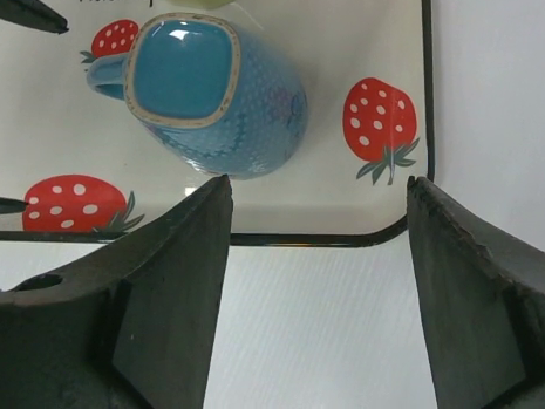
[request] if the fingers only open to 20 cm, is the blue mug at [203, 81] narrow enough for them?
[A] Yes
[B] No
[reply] [A]
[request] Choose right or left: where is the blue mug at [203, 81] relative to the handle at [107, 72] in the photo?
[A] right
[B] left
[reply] [A]
